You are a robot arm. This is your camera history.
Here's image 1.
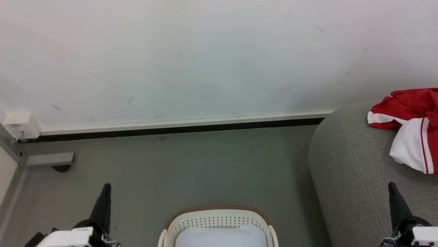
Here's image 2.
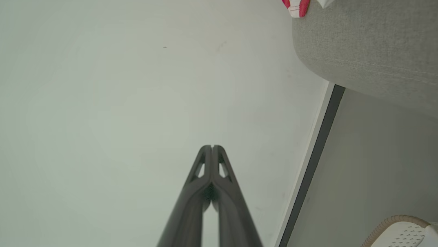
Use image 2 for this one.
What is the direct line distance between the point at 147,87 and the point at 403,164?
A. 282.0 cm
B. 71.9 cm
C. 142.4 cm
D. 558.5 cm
B.
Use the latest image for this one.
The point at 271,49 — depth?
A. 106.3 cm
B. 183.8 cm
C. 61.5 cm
C.
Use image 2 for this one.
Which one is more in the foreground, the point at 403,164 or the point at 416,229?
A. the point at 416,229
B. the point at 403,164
A.
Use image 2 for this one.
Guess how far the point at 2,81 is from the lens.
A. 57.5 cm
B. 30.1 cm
A.
